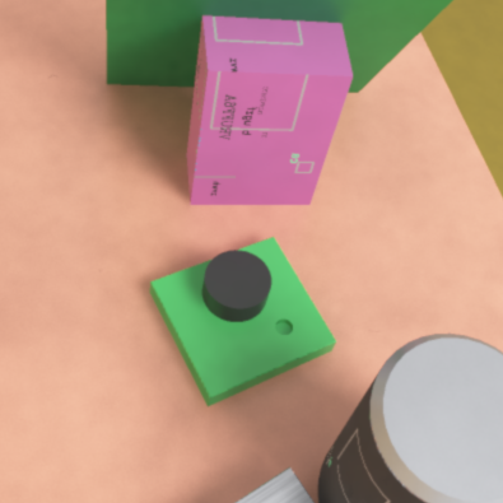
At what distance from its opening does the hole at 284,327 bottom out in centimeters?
0.4
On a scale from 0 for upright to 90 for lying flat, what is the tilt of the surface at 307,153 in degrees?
0
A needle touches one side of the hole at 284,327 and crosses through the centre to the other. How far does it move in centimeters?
0.9
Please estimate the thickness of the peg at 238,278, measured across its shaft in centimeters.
3.5
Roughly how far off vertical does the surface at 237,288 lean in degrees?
90
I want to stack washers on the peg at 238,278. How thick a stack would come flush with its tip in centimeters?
1.5
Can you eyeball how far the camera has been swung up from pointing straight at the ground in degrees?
33
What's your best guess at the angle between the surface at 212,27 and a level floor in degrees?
0
